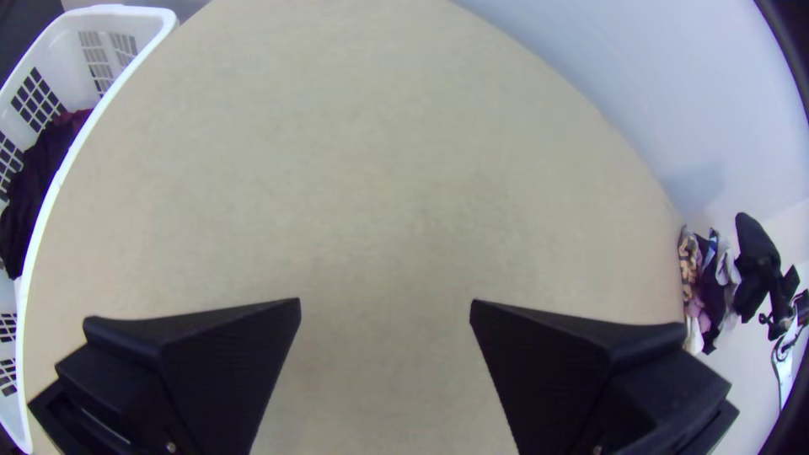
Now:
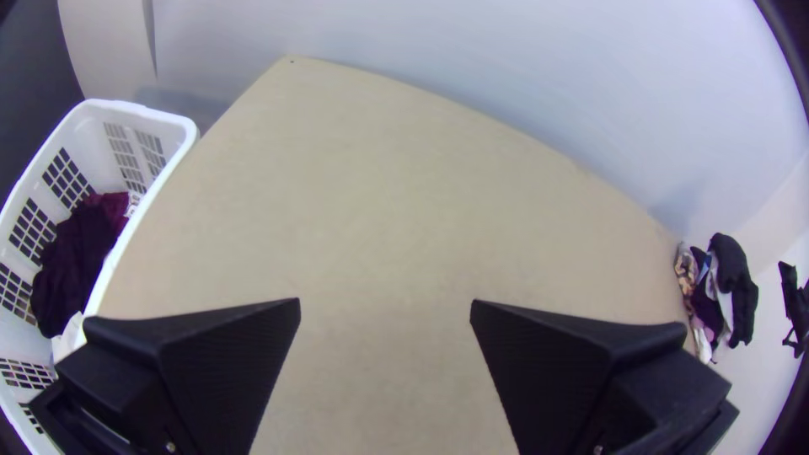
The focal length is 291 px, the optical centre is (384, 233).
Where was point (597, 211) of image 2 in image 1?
[618, 167]
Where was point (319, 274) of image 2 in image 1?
[307, 182]
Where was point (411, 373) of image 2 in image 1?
[418, 324]
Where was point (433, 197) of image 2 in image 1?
[456, 108]
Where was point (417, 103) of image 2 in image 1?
[440, 10]
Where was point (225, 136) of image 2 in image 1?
[208, 22]
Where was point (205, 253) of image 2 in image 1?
[162, 154]
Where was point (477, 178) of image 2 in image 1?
[505, 98]
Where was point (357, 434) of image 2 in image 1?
[345, 402]
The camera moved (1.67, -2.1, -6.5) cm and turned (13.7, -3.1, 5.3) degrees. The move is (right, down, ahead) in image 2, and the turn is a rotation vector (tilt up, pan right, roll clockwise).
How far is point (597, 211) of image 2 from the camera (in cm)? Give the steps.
Match in image 1: (618, 167)
Lens distortion: too large to triangulate
Depth by eye ≈ 41.9 cm
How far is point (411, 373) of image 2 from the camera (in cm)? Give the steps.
Match in image 1: (418, 324)
Lens distortion: too large to triangulate
Depth by eye ≈ 23.3 cm
